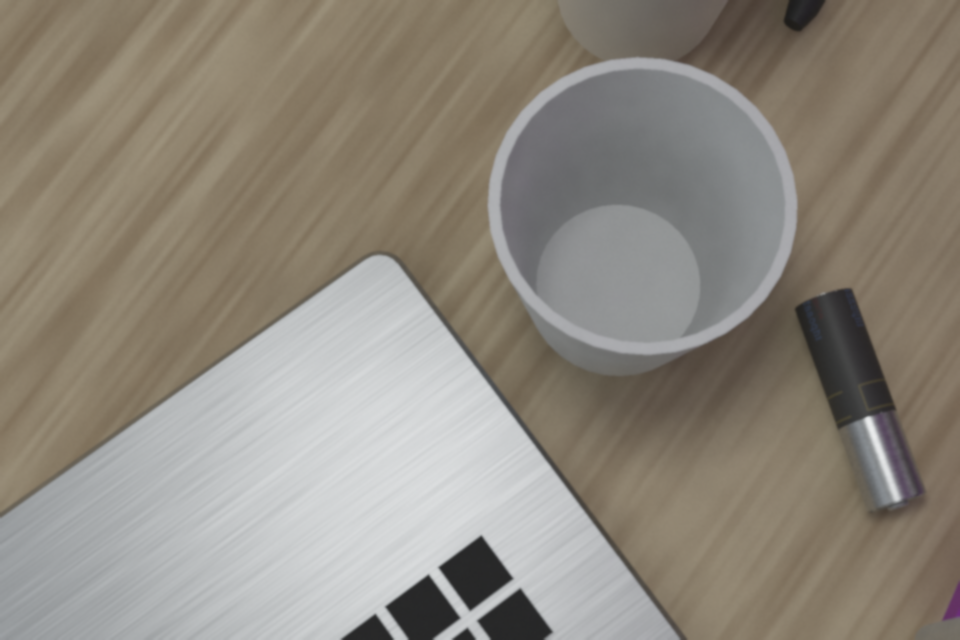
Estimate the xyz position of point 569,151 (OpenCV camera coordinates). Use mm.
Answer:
(25, -48, 512)

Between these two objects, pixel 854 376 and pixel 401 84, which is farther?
pixel 401 84

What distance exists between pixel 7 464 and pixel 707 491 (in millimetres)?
211

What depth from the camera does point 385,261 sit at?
546 mm

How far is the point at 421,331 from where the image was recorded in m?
0.541

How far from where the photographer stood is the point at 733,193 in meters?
0.507

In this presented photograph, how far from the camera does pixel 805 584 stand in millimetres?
536

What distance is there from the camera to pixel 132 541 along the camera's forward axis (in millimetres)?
528

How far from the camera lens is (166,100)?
570 mm

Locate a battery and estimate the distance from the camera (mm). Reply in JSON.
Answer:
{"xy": [860, 400], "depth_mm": 530}

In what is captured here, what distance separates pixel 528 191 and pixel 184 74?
0.433 feet

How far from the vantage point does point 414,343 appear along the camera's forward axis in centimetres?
54.1

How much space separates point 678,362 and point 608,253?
4.0 cm

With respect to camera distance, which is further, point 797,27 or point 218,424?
point 797,27

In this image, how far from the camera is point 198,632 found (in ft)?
1.712

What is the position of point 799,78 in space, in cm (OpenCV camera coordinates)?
(10.1, -7.6, 57.2)

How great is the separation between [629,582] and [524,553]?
3.2 centimetres
